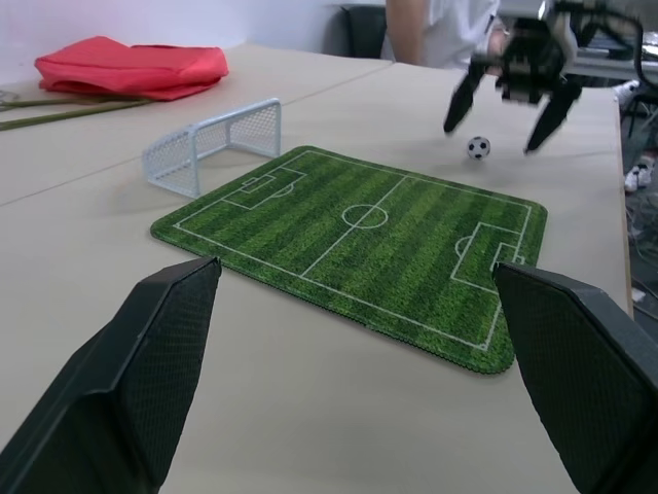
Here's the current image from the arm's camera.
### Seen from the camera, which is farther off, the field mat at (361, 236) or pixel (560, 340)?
The field mat at (361, 236)

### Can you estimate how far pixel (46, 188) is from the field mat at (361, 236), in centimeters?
25.1cm

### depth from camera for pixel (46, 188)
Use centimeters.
31.6cm

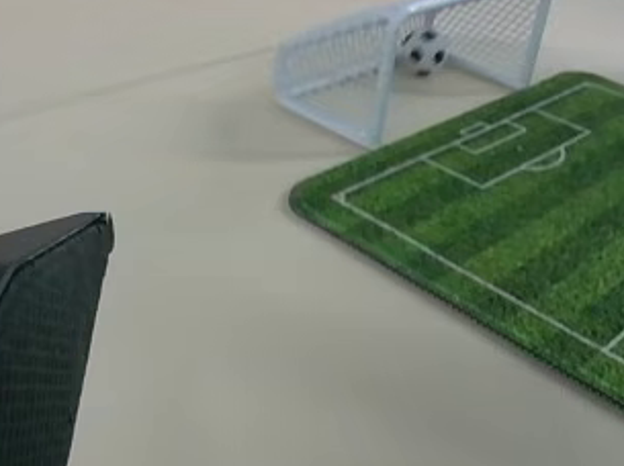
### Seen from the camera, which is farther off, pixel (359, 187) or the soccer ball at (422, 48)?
The soccer ball at (422, 48)

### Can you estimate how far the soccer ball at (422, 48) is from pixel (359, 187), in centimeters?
12.6cm

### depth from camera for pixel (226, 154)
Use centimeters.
30.0cm

